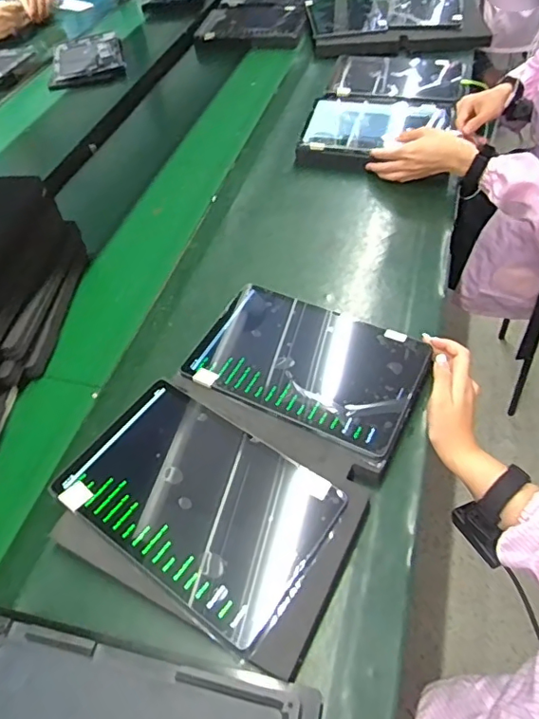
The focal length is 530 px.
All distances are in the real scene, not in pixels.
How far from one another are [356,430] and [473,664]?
84.3cm

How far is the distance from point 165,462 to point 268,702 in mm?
231

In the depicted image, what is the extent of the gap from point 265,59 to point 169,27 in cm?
58.2

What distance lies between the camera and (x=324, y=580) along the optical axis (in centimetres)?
47.1

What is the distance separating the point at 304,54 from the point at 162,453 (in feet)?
3.58

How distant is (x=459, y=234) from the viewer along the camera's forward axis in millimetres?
1128

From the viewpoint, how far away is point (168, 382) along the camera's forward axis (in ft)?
2.02

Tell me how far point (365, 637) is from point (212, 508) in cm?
18.0

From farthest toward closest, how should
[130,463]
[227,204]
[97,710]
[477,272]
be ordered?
[477,272]
[227,204]
[130,463]
[97,710]

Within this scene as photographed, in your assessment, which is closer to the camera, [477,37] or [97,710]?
[97,710]

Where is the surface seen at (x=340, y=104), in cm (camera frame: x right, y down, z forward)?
(13.5, -48.5, 100.2)

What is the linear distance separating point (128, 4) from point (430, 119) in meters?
1.20

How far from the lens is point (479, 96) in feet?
3.11

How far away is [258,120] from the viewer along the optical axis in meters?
1.07

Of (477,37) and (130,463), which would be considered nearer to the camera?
(130,463)

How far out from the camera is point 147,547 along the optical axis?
492 mm

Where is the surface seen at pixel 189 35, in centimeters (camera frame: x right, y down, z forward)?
(-20.2, -81.8, 132.9)

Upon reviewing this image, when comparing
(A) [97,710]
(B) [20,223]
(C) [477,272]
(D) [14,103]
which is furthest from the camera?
(D) [14,103]

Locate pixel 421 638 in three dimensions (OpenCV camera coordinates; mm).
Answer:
(329, 604, 1138)

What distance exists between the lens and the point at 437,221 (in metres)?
0.84

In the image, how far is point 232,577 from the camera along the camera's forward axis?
0.47 meters

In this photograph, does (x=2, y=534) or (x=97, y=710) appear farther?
(x=2, y=534)

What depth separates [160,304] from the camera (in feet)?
2.44
